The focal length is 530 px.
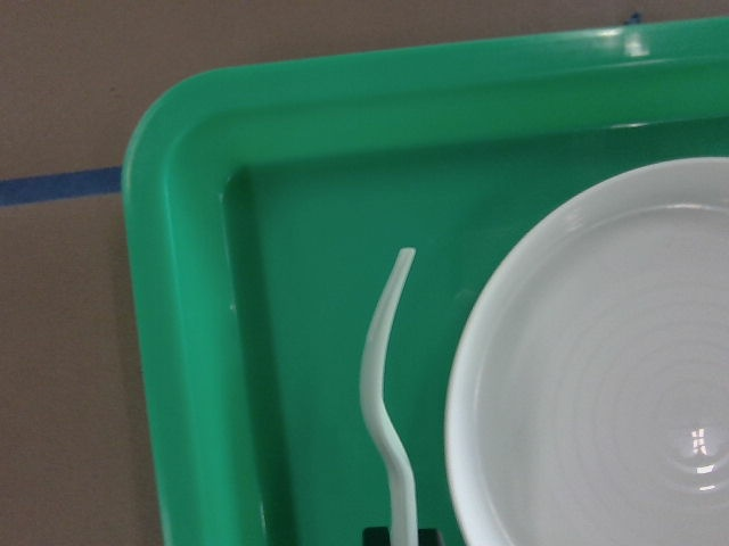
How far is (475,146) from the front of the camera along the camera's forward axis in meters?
0.196

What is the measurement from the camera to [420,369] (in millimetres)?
194

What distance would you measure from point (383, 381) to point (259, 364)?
0.149 feet

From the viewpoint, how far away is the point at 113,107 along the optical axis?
19.9cm

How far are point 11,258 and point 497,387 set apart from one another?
18.4 cm

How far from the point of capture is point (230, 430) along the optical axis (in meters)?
0.179

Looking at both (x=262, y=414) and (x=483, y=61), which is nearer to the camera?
(x=483, y=61)

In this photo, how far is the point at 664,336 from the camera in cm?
18.9

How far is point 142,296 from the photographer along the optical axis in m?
0.163

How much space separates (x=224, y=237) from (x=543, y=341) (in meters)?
0.120

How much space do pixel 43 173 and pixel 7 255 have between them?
1.32 inches

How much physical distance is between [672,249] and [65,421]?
0.755 ft

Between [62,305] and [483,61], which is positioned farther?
[62,305]

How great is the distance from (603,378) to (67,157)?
8.35 inches

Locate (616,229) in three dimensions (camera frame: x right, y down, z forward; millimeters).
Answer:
(88, -16, 185)

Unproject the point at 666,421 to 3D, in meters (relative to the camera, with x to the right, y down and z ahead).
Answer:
(0.107, 0.052, 0.187)

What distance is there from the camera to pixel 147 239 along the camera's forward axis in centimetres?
16.4

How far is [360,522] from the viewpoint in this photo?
0.627 feet

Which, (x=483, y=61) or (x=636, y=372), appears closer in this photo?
(x=483, y=61)

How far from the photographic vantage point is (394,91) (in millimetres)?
165

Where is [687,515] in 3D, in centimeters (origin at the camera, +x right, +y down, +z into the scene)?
(11.4, 8.5, 18.5)
